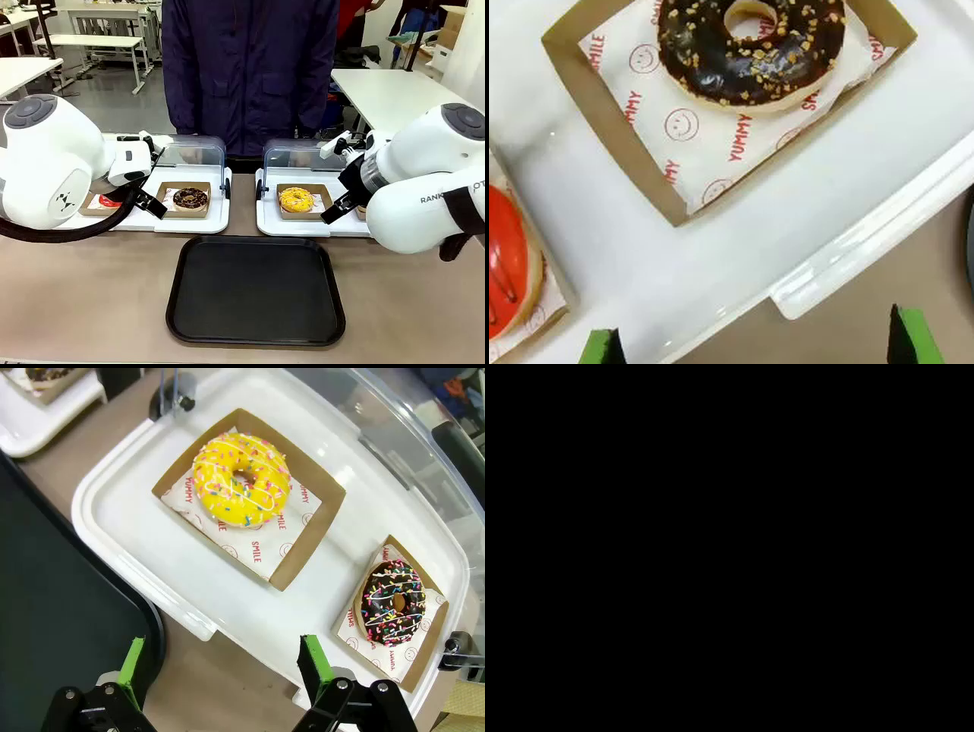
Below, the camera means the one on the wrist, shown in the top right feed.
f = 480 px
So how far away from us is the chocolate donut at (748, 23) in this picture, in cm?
24.1 cm

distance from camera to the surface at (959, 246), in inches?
8.7 in

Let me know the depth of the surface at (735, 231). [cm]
23.9 cm

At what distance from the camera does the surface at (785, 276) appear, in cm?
21.6 cm

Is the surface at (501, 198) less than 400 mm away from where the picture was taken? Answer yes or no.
yes

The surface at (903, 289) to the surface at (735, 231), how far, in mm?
89 mm

